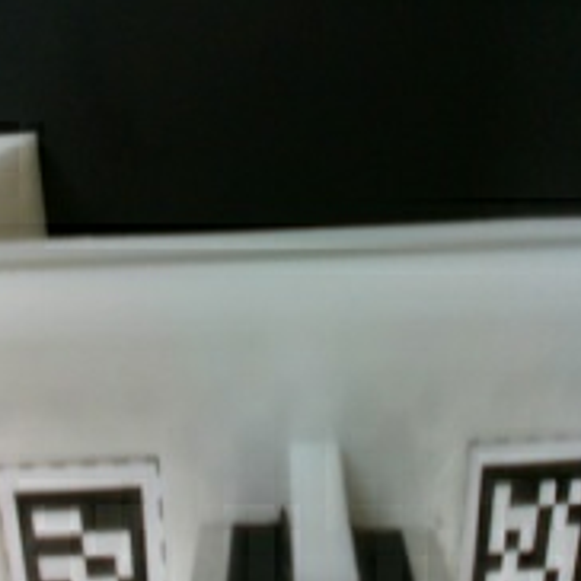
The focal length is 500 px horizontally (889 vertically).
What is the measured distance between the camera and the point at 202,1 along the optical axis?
4.82 inches

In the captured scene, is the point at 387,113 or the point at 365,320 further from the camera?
the point at 387,113

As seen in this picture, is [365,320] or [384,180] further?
[384,180]

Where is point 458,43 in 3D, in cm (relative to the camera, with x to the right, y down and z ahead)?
(4.1, -3.4, 12.5)

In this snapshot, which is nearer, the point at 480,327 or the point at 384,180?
the point at 480,327

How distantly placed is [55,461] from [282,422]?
47 mm

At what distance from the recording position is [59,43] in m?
0.123

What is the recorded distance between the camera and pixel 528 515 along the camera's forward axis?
11.3 centimetres

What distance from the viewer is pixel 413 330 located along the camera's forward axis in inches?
3.99

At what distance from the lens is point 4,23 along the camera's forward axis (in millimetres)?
122

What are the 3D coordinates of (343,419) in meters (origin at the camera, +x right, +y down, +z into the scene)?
(0.011, 0.015, 0.105)

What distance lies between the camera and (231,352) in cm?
10.0

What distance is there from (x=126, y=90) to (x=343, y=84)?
54mm

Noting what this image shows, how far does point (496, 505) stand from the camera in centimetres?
11.2

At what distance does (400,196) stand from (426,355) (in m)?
0.036

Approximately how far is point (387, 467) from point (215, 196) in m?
0.058

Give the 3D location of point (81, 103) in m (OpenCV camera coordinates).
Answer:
(-0.052, -0.026, 0.126)

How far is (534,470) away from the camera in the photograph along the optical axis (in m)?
0.110

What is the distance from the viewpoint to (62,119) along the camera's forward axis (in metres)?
0.126

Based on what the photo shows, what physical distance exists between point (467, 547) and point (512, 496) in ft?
0.038

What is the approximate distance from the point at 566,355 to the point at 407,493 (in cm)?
3.6
